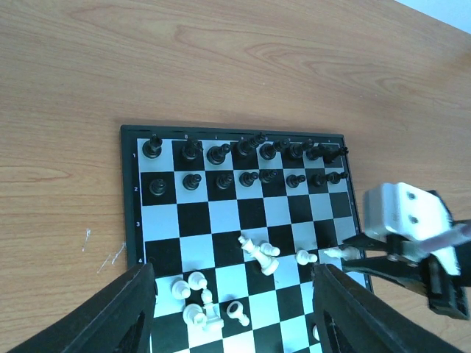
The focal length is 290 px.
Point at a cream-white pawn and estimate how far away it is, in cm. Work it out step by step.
Pixel: (268, 264)
Edge pixels: (240, 236), (274, 270)
Apparent span = √((274 − 240)² + (270 − 236)²) = 48 px
Actual span ≈ 4.7 cm
Distance from the camera = focal length × actual span ÷ apparent span = 290 × 4.7 ÷ 48 = 28.4 cm
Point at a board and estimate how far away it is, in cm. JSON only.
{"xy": [182, 231], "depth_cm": 26.9}
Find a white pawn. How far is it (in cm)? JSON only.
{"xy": [305, 257], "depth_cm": 30.7}
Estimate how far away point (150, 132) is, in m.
0.28
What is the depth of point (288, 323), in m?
0.29
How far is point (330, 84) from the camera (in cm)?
42.1
